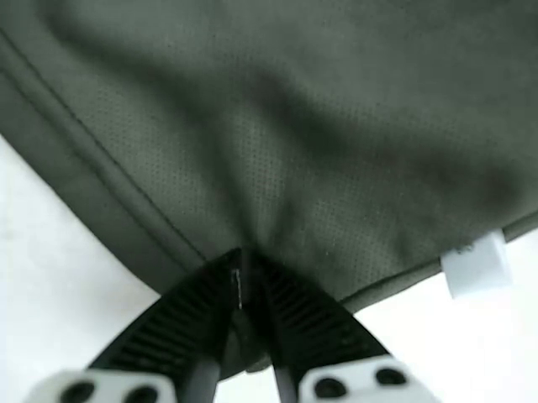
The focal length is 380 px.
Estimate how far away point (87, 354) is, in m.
0.144
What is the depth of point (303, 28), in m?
0.104
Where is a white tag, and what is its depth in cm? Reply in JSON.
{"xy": [474, 264], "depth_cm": 11.3}
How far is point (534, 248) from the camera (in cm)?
11.3
